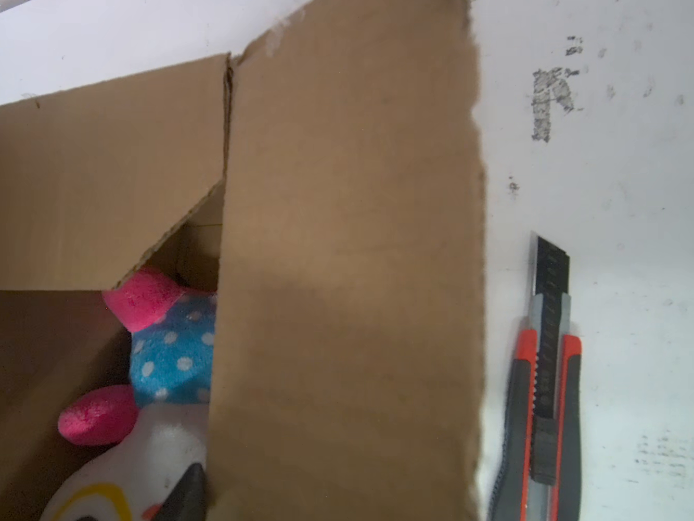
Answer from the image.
If someone looked at this image through the back of the sheet, on which side of the soft toy at (171, 357) would they see the knife at (539, 432), right or left?
a: right
b: left
b
When the soft toy at (171, 357) is dragged toward the photo's centre, which side of it leads, right or left?
a: left
b: right
b
